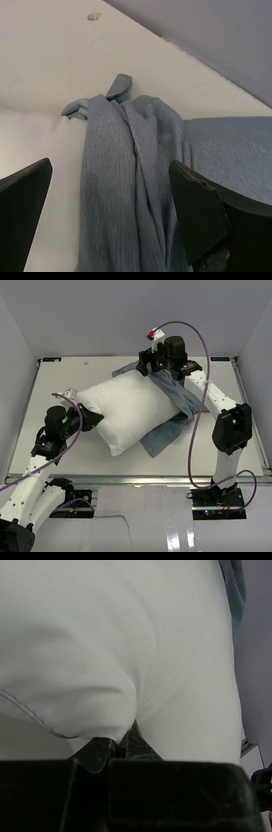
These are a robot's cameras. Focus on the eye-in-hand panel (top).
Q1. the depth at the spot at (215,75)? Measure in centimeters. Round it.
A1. about 45 cm

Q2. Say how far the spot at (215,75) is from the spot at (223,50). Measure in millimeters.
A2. about 62 mm

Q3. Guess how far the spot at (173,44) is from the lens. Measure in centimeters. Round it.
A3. about 47 cm

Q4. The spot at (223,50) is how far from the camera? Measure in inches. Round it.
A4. about 15 in

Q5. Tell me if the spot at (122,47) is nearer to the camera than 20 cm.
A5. no

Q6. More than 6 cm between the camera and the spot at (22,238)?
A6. yes

